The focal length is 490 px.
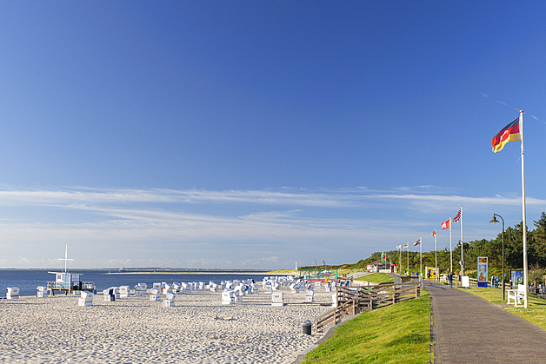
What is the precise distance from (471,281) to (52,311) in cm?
3603

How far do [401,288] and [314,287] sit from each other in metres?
41.5

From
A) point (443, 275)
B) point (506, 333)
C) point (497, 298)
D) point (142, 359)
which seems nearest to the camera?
point (506, 333)

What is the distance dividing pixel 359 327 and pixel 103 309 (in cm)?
2219

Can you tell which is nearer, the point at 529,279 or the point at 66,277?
the point at 529,279

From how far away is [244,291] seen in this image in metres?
55.1

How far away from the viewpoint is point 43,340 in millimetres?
19714

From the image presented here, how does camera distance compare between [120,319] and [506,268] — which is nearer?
[120,319]

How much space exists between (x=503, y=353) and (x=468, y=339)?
1822mm

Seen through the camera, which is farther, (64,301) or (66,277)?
(66,277)

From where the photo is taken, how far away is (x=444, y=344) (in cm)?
1044

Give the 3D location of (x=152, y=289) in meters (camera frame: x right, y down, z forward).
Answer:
(-11.78, 10.71, 48.83)

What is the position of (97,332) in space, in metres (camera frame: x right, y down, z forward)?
(-7.86, 6.82, 22.42)

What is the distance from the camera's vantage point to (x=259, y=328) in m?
23.7

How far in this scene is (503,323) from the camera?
45.9 ft

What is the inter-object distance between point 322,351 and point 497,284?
33.9 metres

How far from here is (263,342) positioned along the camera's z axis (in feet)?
63.5

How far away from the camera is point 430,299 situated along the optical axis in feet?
79.8

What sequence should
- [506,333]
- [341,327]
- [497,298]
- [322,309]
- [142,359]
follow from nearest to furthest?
[506,333] → [142,359] → [341,327] → [497,298] → [322,309]

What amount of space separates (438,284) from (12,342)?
3827cm

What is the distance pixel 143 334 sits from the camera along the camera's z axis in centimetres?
2149

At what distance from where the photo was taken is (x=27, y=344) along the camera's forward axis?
18773 mm

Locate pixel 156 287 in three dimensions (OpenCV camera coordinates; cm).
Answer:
(-1270, 1178, 5457)
